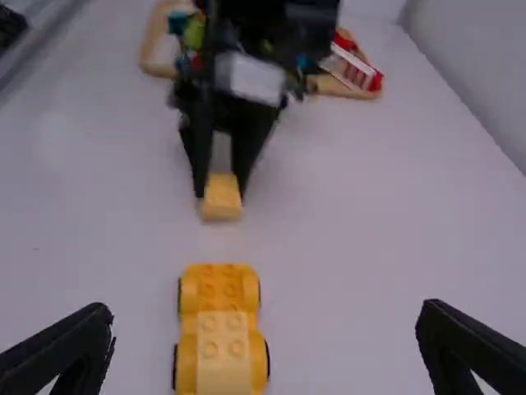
<question>Suppose the yellow block seen at <222, 202> and the orange-yellow wheeled block assembly traded spots. Would the yellow block seen at <222, 202> then be nearer the camera than the orange-yellow wheeled block assembly?</question>
<answer>yes</answer>
<question>Making a collage where they overlap and the real depth order is kept, which of the yellow block seen at <222, 202> or the orange-yellow wheeled block assembly goes in front?</question>
<answer>the orange-yellow wheeled block assembly</answer>
